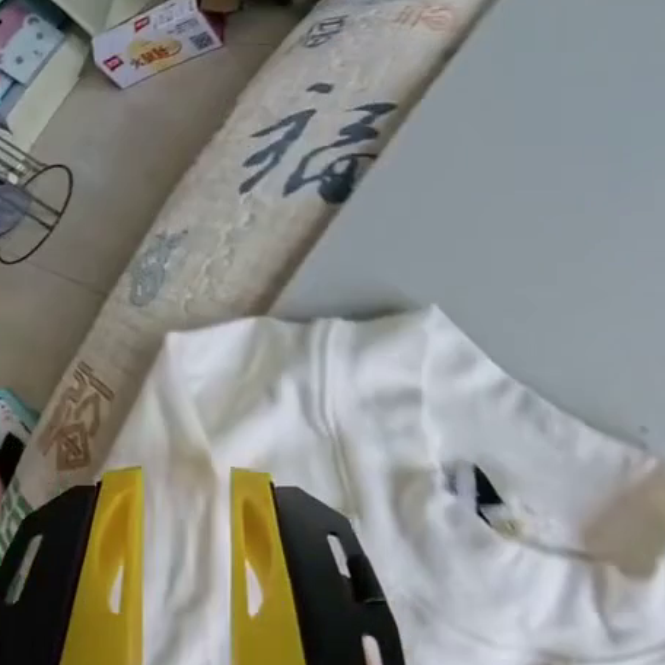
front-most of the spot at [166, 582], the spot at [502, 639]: the spot at [502, 639]
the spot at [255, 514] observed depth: 9 centimeters
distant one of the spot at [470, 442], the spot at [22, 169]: the spot at [22, 169]
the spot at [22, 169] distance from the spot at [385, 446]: 153 centimeters
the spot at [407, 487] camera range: 17 centimeters
